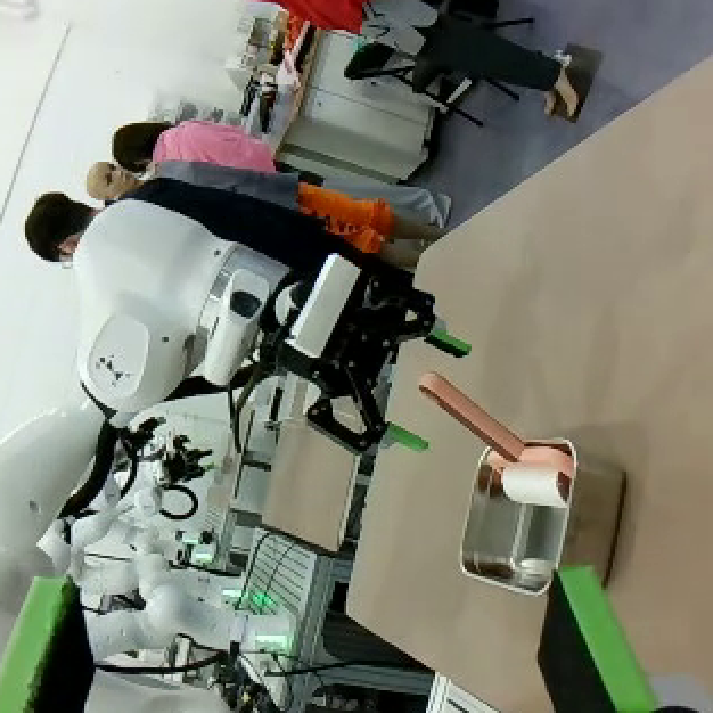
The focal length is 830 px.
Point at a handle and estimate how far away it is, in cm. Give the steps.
Position in the image: (440, 390)
Edge pixels: (422, 376), (520, 454)
Size in the image = sqrt((520 - 422)^2 + (454 - 376)^2) = 125 px
True size ≈ 10.6 cm
Depth = focal length * true size / size in the image = 830 * 10.6 / 125 = 70.4 cm
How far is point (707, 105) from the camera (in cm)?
63.3
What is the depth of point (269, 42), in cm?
510.9
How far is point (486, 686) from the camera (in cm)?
75.2
